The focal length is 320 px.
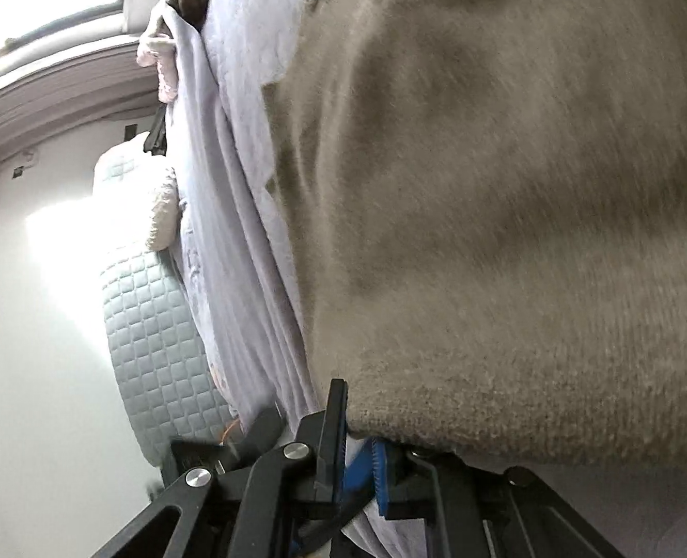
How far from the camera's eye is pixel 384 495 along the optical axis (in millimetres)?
64

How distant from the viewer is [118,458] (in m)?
1.05

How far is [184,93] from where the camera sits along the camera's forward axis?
542 mm

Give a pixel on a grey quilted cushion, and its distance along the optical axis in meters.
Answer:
(157,344), 1.136 meters

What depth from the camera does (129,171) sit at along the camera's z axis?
126.1 centimetres

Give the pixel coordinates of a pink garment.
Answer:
(162,65)

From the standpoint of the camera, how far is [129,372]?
1090mm

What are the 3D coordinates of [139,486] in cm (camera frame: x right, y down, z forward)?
(-100.4, 95.6, 104.6)

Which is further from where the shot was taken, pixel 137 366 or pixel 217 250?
pixel 137 366

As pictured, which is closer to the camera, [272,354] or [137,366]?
[272,354]

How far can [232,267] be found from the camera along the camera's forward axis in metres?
0.43

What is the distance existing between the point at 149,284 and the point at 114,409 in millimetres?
614

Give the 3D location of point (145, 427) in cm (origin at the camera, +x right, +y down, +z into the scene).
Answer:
(-86.5, 61.0, 106.2)

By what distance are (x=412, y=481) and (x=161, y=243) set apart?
1.27 metres

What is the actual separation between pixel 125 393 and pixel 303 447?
1.43m

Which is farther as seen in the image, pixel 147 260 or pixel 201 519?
pixel 147 260

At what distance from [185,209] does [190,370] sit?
24.87 inches

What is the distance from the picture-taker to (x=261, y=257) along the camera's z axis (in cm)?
35.1

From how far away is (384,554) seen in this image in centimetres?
25.2
